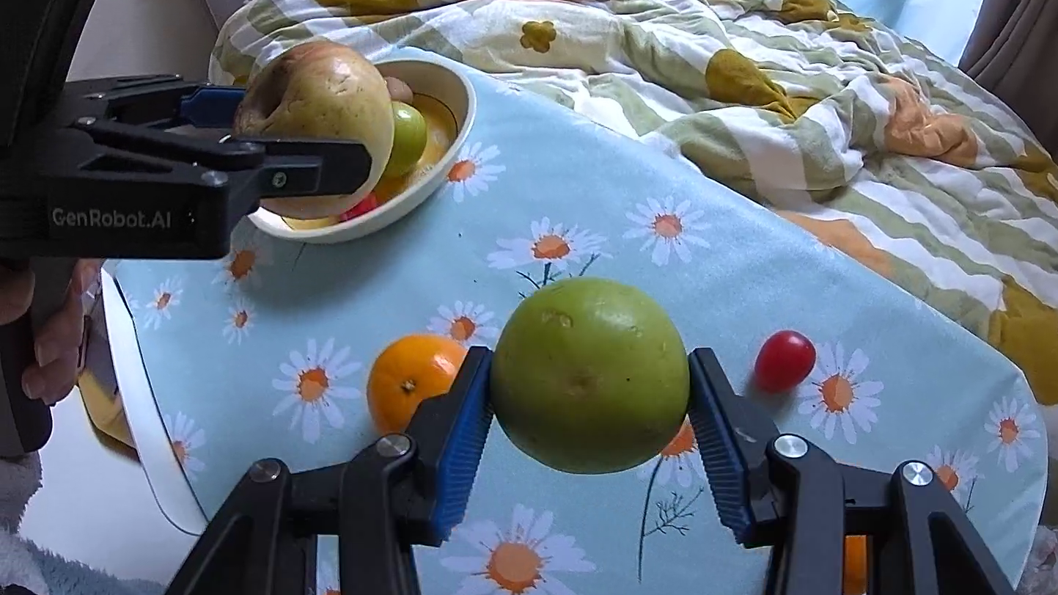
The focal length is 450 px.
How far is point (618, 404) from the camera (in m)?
0.091
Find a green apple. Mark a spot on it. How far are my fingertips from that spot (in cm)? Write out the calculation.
Where the fingertips would meet: pixel (591, 370), depth ≈ 12.9 cm
Green apple: pixel (590, 375), depth ≈ 9.2 cm
Ahead = object depth - fingertip depth = 9.2 - 12.9 = -3.7 cm
Right of the fingertips ≈ 0.0 cm
Down from the fingertips ≈ -1.0 cm
Distance = sqrt(ahead^2 + right^2 + down^2) = sqrt((-3.7)^2 + 0.0^2 + (-1.0)^2) = 3.8 cm
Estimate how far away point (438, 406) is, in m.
0.090
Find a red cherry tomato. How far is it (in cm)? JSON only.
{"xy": [784, 359], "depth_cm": 20.9}
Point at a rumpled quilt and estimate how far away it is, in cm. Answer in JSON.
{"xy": [733, 53], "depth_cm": 63.9}
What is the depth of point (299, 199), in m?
0.139
